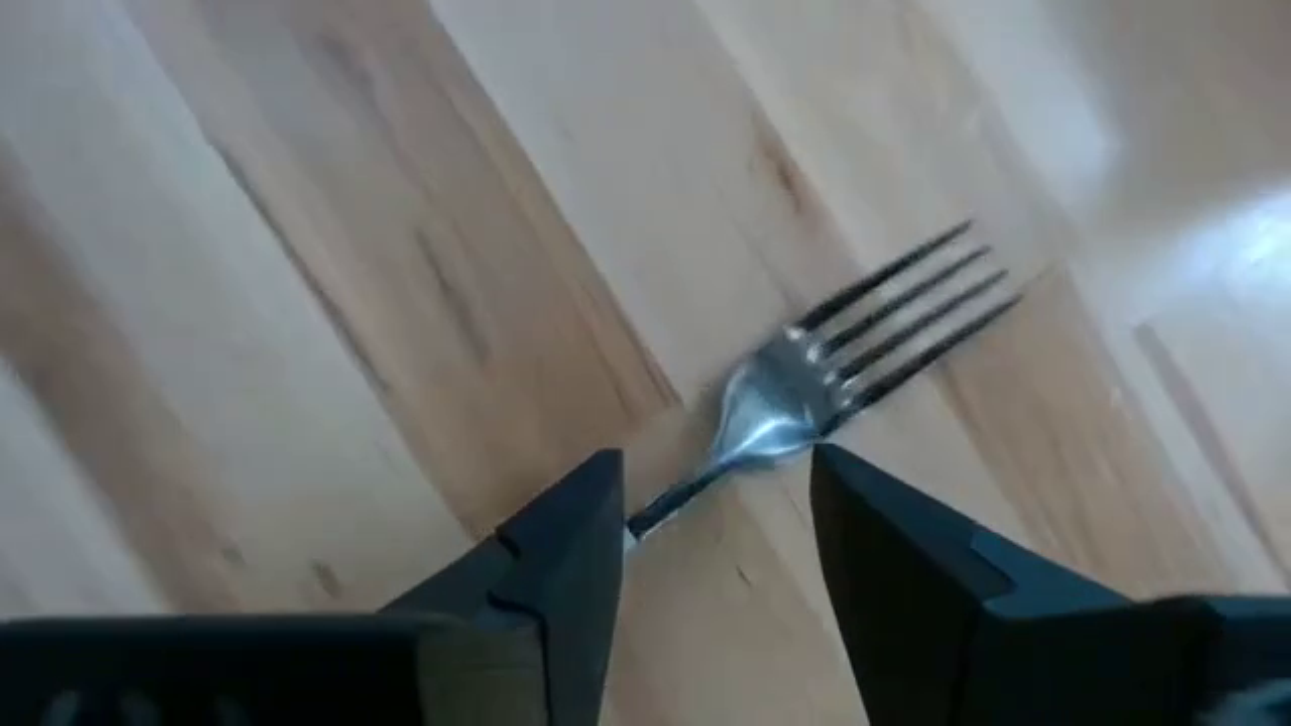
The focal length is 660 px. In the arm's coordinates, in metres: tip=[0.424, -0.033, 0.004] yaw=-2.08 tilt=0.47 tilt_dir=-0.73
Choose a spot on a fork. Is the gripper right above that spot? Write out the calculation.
Fork: pixel (848, 345)
Spot straight below the gripper: (710, 471)
Error right in the image ≈ 0.027 m
Error up in the image ≈ 0.023 m
Image right, in the arm's axes = (cos(yaw), sin(yaw)) = (cos(-2.08), sin(-2.08)) = (-0.487, -0.873)
Image up, in the arm's axes = (-sin(yaw), cos(yaw)) = (0.873, -0.487)
Move = error right · image right + error up · image up = 0.027 · (-0.487, -0.873) + 0.023 · (0.873, -0.487) = (0.007, -0.035) m
Goal = tip + move = (0.424, -0.033) + (0.007, -0.035) = (0.431, -0.068) m
Distance to move = √(0.007² + (-0.035)²) = 0.036 m
Lined up (within 0.02 m)? 0.036 ≥ 0.02, so no
